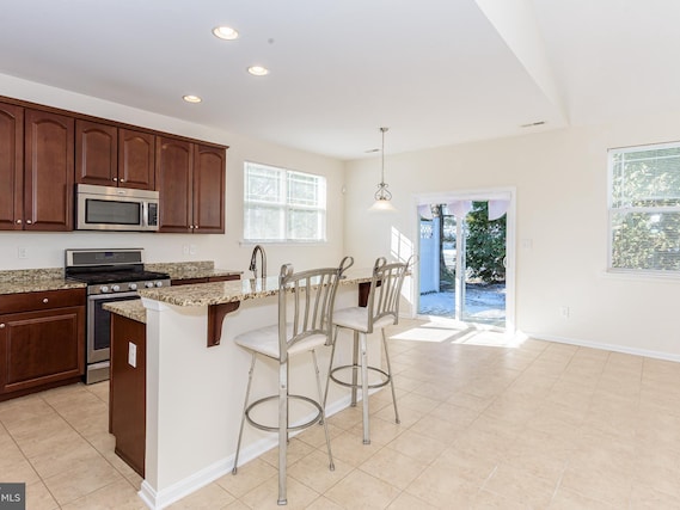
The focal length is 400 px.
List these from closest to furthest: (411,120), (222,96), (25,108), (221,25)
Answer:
(221,25) < (25,108) < (222,96) < (411,120)

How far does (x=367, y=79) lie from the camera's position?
3.31 metres

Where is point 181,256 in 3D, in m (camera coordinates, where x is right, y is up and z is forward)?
(-1.84, -0.01, 4.55)

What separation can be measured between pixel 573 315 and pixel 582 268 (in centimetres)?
59

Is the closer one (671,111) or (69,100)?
(69,100)

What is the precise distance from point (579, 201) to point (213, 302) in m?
4.68

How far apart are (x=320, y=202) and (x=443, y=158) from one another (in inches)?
80.1

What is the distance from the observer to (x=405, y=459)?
2.34 metres

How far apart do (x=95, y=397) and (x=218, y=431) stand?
1609 millimetres

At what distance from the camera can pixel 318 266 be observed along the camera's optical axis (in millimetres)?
6308

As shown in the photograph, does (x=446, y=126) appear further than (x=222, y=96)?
Yes

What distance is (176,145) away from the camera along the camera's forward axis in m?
4.13

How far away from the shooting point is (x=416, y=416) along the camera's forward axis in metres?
2.92

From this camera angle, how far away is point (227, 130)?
494cm

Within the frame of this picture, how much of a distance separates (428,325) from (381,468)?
380cm

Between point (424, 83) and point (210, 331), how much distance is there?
268cm

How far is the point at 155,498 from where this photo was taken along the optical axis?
1861 mm

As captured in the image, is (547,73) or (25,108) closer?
(25,108)

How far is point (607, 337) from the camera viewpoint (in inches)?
187

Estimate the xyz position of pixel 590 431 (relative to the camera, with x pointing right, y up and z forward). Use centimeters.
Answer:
(168, -118, 274)

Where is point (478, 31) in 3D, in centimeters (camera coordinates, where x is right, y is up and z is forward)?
(88, 142, 258)

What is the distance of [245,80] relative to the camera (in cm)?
335

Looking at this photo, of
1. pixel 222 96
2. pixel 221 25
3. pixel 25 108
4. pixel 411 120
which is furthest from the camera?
pixel 411 120
